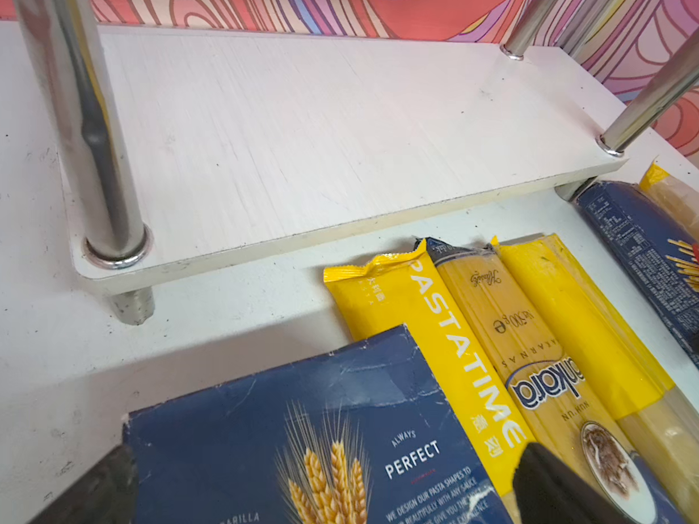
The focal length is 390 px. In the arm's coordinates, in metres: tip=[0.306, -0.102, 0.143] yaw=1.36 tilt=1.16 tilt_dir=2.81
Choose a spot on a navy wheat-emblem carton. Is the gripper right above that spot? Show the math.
Navy wheat-emblem carton: pixel (224, 461)
Spot straight below the gripper: (278, 512)
Offset right in the image: about -0.022 m
Offset up in the image: about 0.016 m
Image right, in the arm's axes = (cos(yaw), sin(yaw)) = (cos(1.36), sin(1.36)) = (0.209, 0.978)
Image up, in the arm's axes = (-sin(yaw), cos(yaw)) = (-0.978, 0.209)
Move = offset right * image right + offset up * image up = -0.022 * (0.209, 0.978) + 0.016 * (-0.978, 0.209) = (-0.020, -0.018) m
Target = tip + move = (0.306, -0.102) + (-0.020, -0.018) = (0.286, -0.120) m
Length of the move = sqrt((-0.020)^2 + (-0.018)^2) = 0.027 m
Lined up (within 0.02 m)? 0.027 >= 0.02, so no
